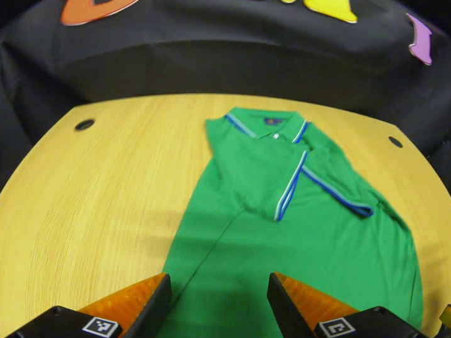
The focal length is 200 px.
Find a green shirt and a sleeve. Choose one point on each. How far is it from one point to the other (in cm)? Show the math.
Green shirt: at (286, 215), depth ~ 23.6 cm
Sleeve: at (258, 162), depth ~ 30.2 cm
Difference across the image ~ 9.0 cm
Depth difference = 30.2 - 23.6 = 6.6 cm
Straight-line distance = sqrt(difference across the image**2 + depth difference**2) = sqrt(9.0**2 + 6.6**2) = 11.2 cm
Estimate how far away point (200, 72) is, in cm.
39.2
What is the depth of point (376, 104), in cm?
40.7
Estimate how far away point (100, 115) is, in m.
0.388
